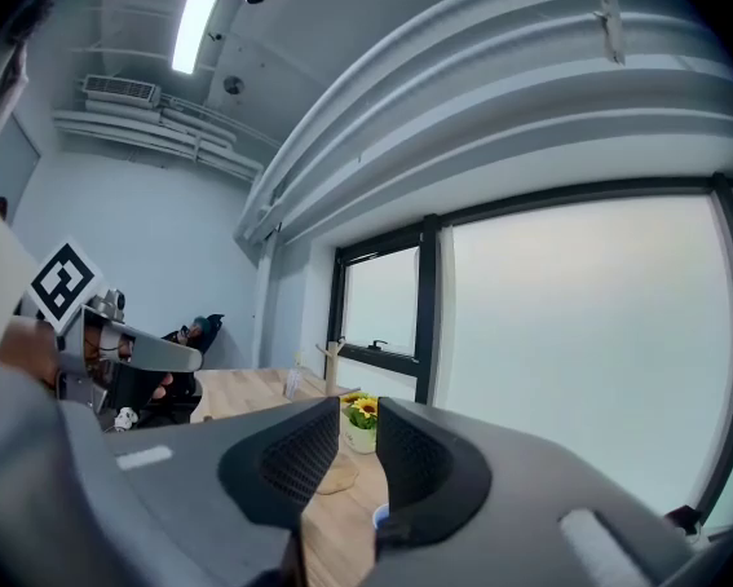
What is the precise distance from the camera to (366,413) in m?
0.481

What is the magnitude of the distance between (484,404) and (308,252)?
162.6 centimetres

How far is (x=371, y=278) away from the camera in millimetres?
1507

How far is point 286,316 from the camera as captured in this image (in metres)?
1.760

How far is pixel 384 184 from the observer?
3.592 ft

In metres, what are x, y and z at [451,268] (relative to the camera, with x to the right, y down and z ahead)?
(0.483, -0.144, 1.062)

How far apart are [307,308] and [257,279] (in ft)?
2.779

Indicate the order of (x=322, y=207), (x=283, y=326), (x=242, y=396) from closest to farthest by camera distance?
1. (x=242, y=396)
2. (x=322, y=207)
3. (x=283, y=326)

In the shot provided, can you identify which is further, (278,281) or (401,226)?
(278,281)

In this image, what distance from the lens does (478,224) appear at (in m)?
0.980

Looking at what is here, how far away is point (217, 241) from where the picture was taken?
6.308 ft

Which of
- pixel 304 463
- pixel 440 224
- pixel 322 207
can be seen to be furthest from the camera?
pixel 322 207

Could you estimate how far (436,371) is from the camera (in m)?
1.002

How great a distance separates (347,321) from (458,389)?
1.032 m

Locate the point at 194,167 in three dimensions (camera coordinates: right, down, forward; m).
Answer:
(-2.083, -1.582, 1.670)

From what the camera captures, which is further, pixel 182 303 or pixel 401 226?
pixel 182 303

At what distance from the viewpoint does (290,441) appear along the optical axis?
6.0 centimetres

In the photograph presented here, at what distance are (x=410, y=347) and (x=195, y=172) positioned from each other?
3017mm

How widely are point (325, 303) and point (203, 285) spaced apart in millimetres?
1476

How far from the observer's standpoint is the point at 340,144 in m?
0.864

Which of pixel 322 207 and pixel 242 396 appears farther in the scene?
pixel 322 207

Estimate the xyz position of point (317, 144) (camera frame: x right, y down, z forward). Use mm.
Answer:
(-283, -895, 990)

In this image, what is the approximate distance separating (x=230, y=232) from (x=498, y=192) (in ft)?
8.590
